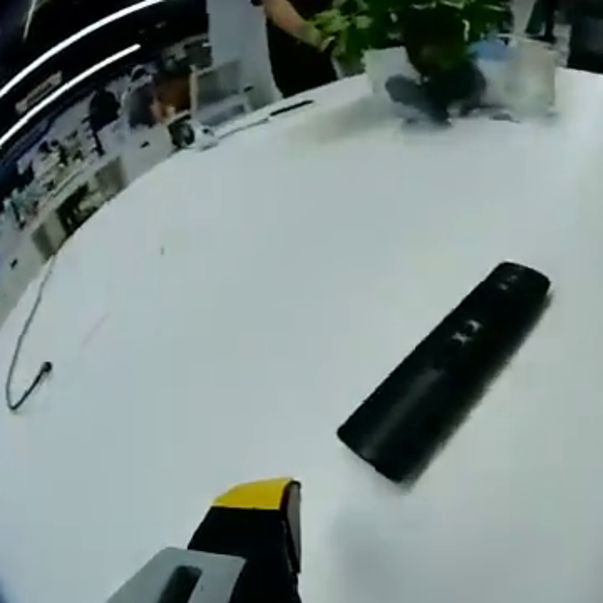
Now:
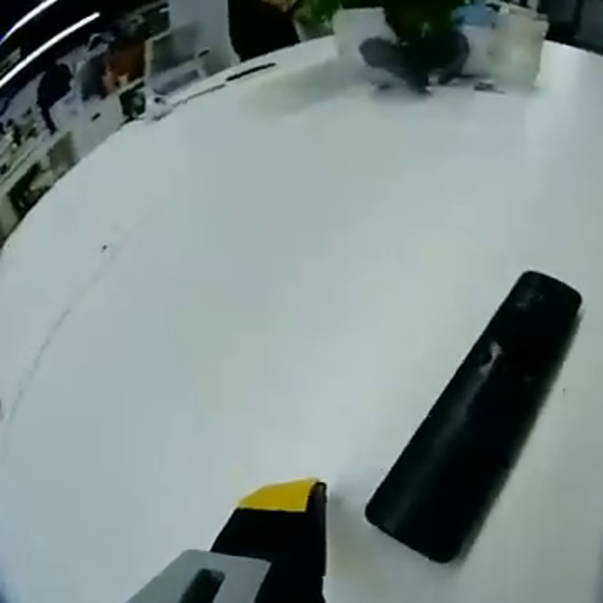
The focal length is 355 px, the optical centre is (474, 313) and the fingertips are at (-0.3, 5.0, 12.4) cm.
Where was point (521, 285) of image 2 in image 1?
[498, 272]
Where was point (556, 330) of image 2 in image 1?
[525, 309]
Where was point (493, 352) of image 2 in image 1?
[472, 326]
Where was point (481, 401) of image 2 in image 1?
[456, 361]
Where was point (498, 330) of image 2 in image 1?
[474, 306]
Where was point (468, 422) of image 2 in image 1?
[443, 375]
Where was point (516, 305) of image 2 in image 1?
[492, 288]
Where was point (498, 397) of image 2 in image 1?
[468, 359]
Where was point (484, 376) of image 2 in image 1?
[462, 342]
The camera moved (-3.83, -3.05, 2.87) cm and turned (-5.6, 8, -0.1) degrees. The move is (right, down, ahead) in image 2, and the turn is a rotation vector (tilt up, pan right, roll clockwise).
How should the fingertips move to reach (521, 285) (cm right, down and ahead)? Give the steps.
Match in image 1: (498, 272)
Lens distortion: small
Corrected for the turn = (498, 272) rotated by (5.6, -8, 0.1) degrees = (448, 236)
Shift in x = 448 - 521 = -73 px
Pixels from centre = 448 - 474 = -26 px
Depth = (focal length × move right - pixels from centre × move ahead) / shift = (355 × (-3.83) - (-26) × 2.87) / (-73) = (-1359.65 - (-74.62)) / (-73) = -1285.03 / (-73) = 17.6 cm
Right of the camera = (x - centre x) × depth / focal length = (521 - 474) × 17.6 / 355 = 2.3 cm
Down from the camera = (y - centre y) × depth / focal length = (285 - 313) × 17.6 / 355 = -1.4 cm
From the fingertips = (right, down, depth) - fingertips = (2.3, -1.4, 17.6) - (-0.3, 5.0, 12.4) = (2.6, -6.4, 5.2) cm
If I closed now, would that point be between the fingertips? no
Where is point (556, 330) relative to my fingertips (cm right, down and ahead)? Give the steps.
Match in image 1: (525, 309)
Lens distortion: small
Corrected for the turn = (525, 309) rotated by (5.6, -8, 0.1) degrees = (475, 274)
Shift in x = 475 - 556 = -81 px
Pixels from centre = 475 - 474 = 1 px
Depth = (focal length × move right - pixels from centre × move ahead) / shift = (355 × (-3.83) - 1 × 2.87) / (-81) = (-1359.65 - 2.87) / (-81) = -1362.52 / (-81) = 16.8 cm
Right of the camera = (x - centre x) × depth / focal length = (556 - 474) × 16.8 / 355 = 3.9 cm
Down from the camera = (y - centre y) × depth / focal length = (330 - 313) × 16.8 / 355 = 0.8 cm
From the fingertips = (right, down, depth) - fingertips = (3.9, 0.8, 16.8) - (-0.3, 5.0, 12.4) = (4.2, -4.2, 4.4) cm
If I closed now, would that point be between the fingertips? no
